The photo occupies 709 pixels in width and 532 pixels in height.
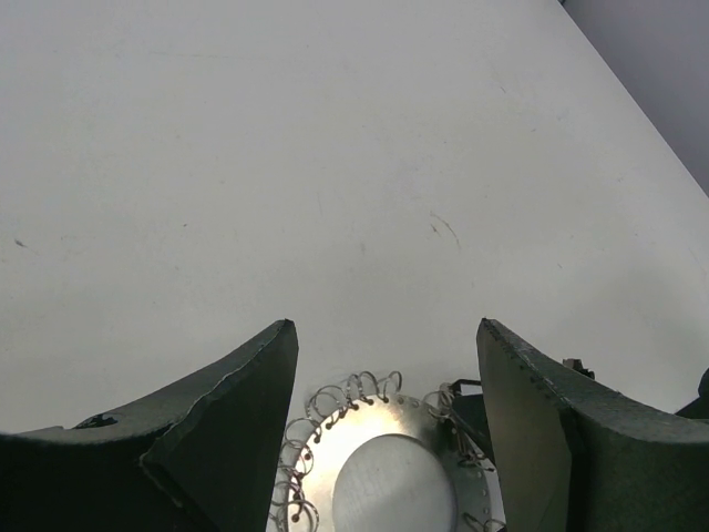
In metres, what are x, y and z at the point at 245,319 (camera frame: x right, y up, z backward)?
(-0.072, -0.036, -0.327)

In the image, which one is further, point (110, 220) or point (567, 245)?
point (567, 245)

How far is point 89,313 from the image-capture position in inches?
11.69

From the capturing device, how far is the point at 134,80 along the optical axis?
0.396 meters

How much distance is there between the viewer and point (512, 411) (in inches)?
4.08

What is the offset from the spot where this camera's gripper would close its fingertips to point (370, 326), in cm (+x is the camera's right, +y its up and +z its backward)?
(0.1, -2.5, -20.6)

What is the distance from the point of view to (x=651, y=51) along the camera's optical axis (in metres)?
0.743

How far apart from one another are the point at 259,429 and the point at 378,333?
0.828 ft

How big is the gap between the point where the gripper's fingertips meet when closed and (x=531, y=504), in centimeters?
6.8

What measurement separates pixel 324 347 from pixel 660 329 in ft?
1.202

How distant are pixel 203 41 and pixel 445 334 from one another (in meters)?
0.337

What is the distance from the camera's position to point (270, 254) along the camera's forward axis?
0.358m

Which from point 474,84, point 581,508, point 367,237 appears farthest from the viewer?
point 474,84

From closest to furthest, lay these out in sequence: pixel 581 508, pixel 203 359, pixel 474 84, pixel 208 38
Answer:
pixel 581 508, pixel 203 359, pixel 208 38, pixel 474 84

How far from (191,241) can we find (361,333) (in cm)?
13.5

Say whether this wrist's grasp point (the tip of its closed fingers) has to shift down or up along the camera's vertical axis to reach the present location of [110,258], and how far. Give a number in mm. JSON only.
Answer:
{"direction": "up", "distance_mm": 24}

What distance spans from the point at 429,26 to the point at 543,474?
626 millimetres

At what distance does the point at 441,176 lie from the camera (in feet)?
1.537

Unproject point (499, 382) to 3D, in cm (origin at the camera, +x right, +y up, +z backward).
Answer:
(3.6, -2.9, -11.7)

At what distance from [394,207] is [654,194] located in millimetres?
402

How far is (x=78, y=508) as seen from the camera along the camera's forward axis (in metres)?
0.053

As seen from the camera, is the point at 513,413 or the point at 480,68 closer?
the point at 513,413

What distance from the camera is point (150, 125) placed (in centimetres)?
37.9

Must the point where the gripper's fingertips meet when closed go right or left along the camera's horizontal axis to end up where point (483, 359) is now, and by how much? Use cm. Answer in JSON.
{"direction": "right", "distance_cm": 2.7}

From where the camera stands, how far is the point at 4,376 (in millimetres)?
267

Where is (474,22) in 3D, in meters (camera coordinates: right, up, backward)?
(0.167, 0.336, -0.653)
